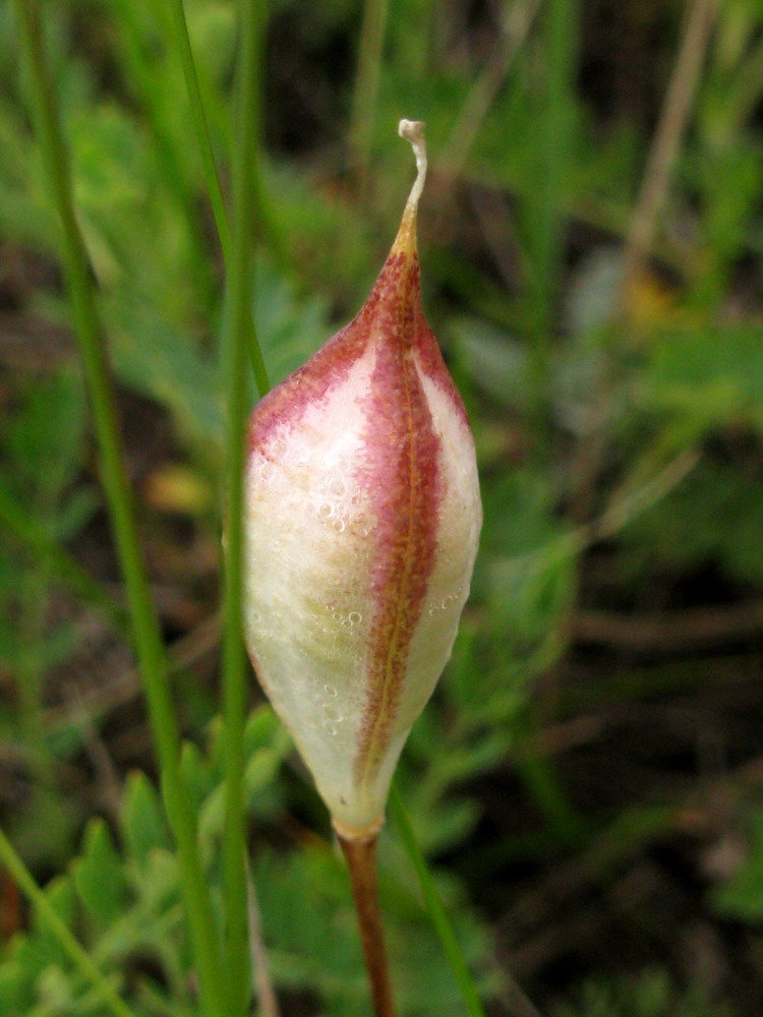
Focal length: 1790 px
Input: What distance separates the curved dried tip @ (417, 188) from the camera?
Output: Approximately 0.076m
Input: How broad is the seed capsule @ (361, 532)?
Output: Approximately 0.010m
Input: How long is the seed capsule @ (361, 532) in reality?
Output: Approximately 0.031m
